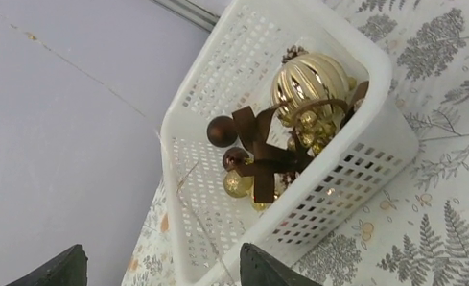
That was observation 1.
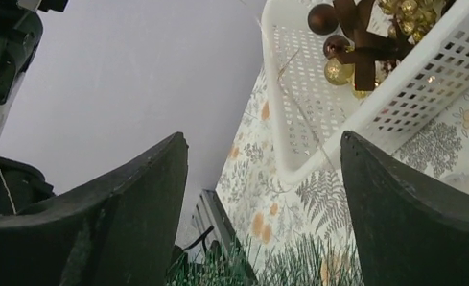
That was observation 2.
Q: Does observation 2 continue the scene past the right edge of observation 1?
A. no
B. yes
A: A
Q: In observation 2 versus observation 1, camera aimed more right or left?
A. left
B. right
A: A
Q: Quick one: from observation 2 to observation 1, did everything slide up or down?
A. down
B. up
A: A
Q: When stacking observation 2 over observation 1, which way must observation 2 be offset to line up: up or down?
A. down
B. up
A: A
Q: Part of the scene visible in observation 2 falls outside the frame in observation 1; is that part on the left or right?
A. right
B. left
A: B
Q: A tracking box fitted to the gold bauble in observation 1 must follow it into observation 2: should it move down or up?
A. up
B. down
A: A
